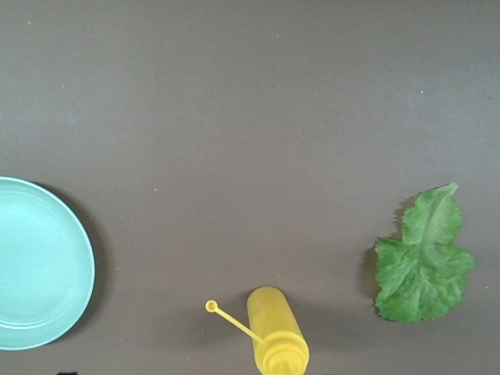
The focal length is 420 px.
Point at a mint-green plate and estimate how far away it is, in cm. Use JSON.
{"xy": [6, 267], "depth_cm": 47.7}
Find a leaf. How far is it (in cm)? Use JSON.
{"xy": [422, 269], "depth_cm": 47.5}
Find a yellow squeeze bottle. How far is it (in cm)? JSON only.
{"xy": [282, 350], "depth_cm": 34.9}
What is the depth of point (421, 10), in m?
0.440
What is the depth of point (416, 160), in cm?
46.8
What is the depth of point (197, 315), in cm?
49.6
